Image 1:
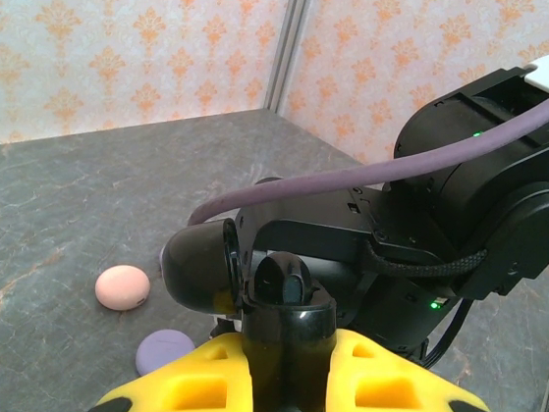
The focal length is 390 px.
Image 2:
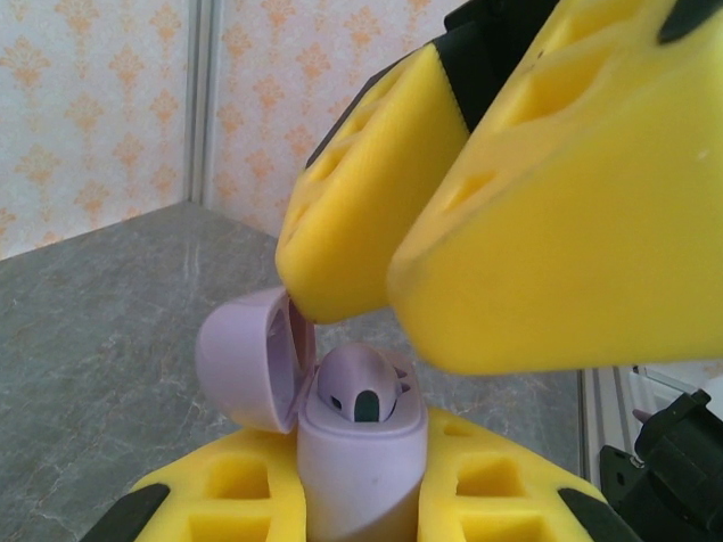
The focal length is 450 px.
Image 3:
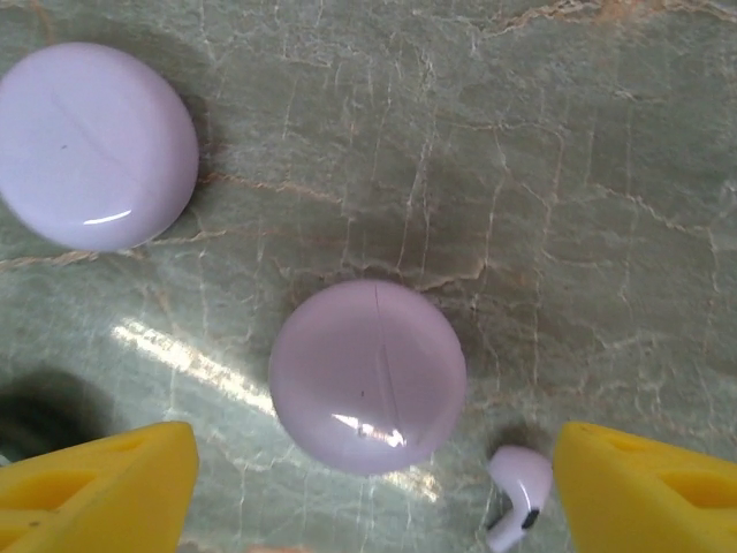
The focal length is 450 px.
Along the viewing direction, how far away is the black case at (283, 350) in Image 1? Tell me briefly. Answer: Close to 7.3 cm.
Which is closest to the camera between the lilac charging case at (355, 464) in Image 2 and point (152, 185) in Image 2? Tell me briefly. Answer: The lilac charging case at (355, 464) in Image 2 is closer.
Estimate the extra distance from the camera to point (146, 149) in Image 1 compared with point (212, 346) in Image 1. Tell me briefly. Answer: Roughly 55.3 cm farther from the camera.
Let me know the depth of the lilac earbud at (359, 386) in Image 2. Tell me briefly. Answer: Maybe 6.4 cm.
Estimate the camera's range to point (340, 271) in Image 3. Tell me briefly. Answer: That's 12.3 cm.
